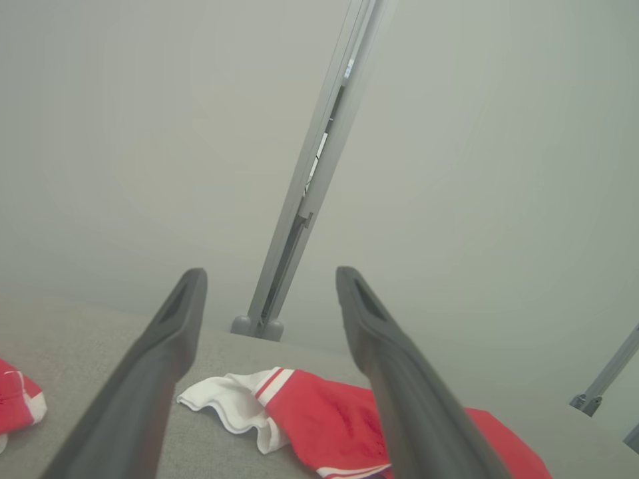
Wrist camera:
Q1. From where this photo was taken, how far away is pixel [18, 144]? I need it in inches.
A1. 19.2

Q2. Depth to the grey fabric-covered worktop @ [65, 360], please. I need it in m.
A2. 0.268

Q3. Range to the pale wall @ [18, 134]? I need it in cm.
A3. 48.3

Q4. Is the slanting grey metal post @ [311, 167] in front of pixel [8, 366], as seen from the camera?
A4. No.

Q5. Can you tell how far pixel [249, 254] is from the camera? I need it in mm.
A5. 656

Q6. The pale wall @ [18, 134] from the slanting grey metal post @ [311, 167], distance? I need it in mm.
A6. 511

